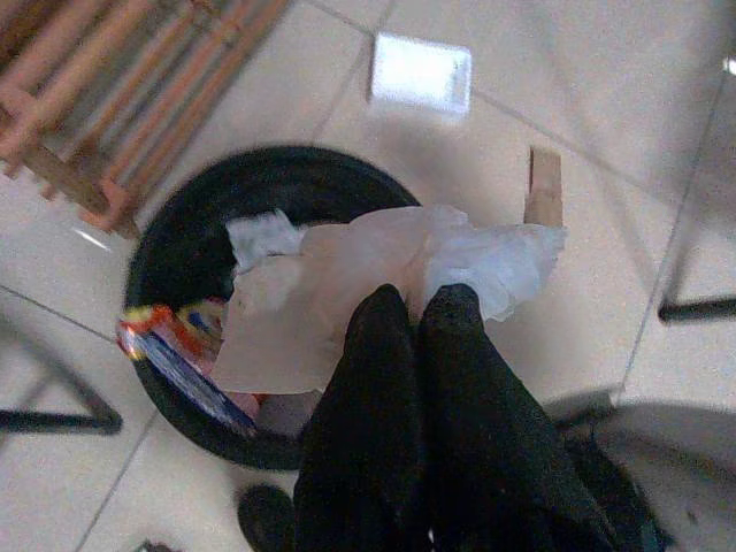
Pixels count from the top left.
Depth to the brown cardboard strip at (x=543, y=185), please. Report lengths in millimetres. I'd say 734mm.
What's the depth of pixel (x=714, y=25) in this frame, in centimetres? Depth: 85.4cm.
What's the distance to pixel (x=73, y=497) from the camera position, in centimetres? 53.7cm, roughly.
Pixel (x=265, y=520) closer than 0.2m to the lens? No.
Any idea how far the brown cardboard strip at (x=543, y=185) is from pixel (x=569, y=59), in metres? Somewhere around 0.234m.
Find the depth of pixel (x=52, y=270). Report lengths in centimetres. Maybe 56.3cm.
